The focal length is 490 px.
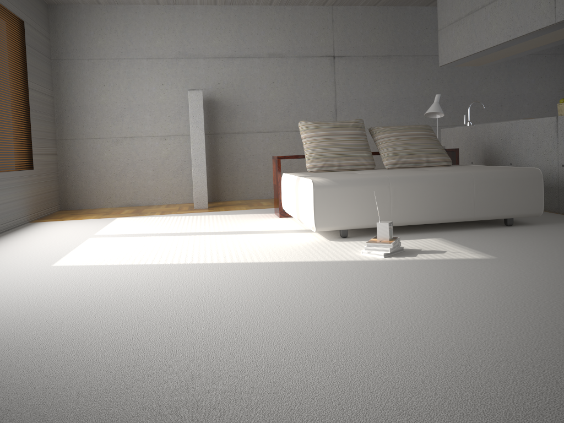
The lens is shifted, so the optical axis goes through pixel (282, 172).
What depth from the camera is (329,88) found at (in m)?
8.11

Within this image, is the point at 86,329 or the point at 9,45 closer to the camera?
the point at 86,329

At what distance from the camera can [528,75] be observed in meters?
8.68

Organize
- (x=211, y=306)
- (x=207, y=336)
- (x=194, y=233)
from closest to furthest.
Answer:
1. (x=207, y=336)
2. (x=211, y=306)
3. (x=194, y=233)

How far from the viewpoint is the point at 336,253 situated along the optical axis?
11.8 feet

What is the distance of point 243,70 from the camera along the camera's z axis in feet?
25.9

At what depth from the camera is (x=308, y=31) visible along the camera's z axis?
26.3 feet

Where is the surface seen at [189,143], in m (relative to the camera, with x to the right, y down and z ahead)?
(-1.48, -0.46, 7.79)

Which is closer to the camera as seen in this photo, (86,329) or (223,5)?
(86,329)

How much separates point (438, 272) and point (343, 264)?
62cm

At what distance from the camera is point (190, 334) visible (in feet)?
6.86

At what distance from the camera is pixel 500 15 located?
19.3 feet

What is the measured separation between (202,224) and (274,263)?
7.03 feet

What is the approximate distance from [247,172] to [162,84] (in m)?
1.94

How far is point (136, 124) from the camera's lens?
7.65 meters

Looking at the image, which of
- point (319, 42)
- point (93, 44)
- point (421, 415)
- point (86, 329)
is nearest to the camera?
point (421, 415)

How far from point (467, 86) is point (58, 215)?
6932 mm

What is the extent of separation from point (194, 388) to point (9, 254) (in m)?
3.18

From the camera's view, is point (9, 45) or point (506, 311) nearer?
point (506, 311)

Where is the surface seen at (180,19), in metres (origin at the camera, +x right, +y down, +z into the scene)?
(-1.60, -2.43, 7.70)

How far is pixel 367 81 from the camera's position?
8.22 metres

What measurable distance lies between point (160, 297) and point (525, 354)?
5.84 feet

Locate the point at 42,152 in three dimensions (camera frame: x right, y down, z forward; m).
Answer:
(-3.34, -0.27, 6.79)
